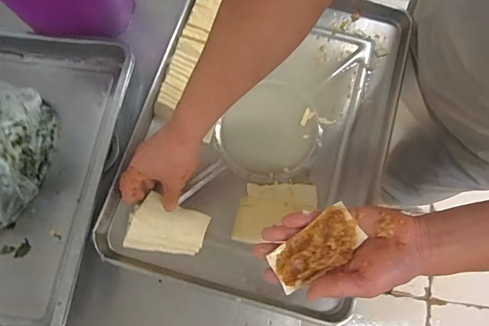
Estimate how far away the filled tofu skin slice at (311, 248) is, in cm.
43.5
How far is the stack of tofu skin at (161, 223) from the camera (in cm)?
59.8
